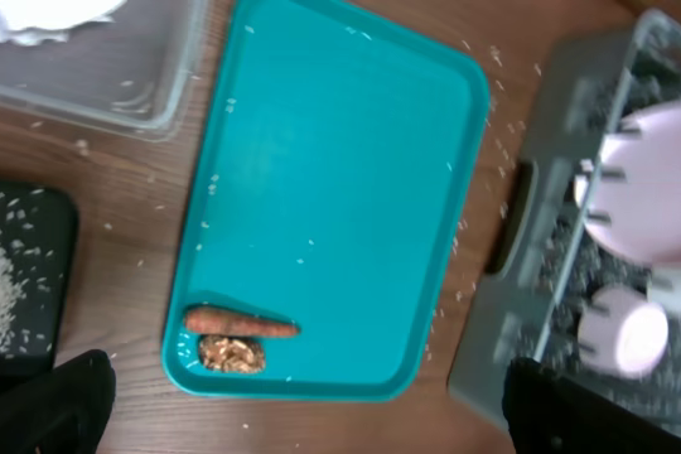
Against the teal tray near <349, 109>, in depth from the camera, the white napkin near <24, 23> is closer.
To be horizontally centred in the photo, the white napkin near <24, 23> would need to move right.
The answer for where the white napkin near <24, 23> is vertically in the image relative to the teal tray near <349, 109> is up.
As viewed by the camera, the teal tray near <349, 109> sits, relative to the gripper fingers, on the right.
